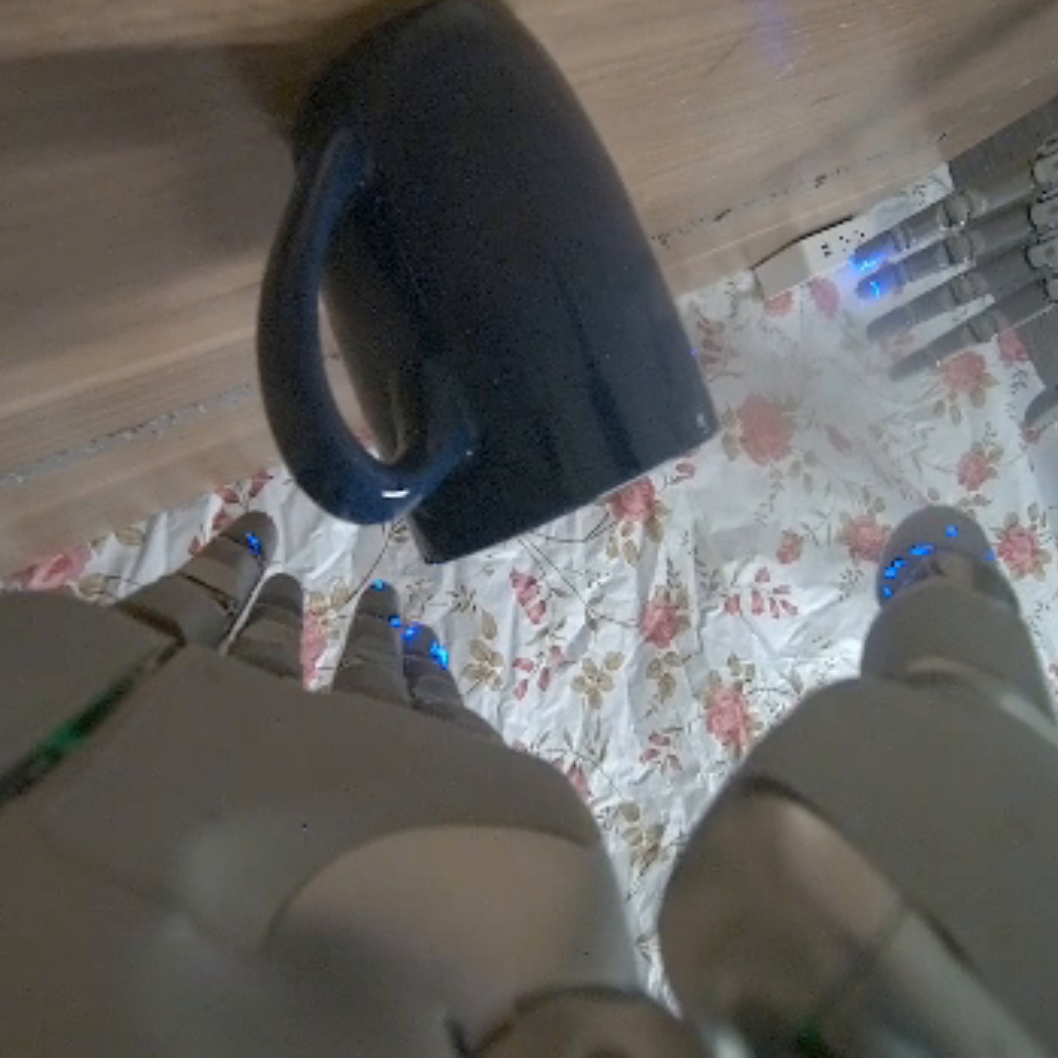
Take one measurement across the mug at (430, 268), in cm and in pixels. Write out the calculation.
Actual size ≈ 10.1 cm
Opposite edges: (336, 57), (543, 523)
Size in pixels = √((543 − 336)² + (523 − 57)²) = 510 px
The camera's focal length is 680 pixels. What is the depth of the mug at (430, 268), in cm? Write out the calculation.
Depth = focal length × actual size / size in pixels = 680 × 10.1 / 510 = 13.5 cm
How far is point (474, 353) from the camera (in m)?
0.134
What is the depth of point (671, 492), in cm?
71.3
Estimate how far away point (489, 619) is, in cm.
64.2
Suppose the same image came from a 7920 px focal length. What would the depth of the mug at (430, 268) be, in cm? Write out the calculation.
Depth = focal length × actual size / size in pixels = 7920 × 10.1 / 510 = 156.8 cm
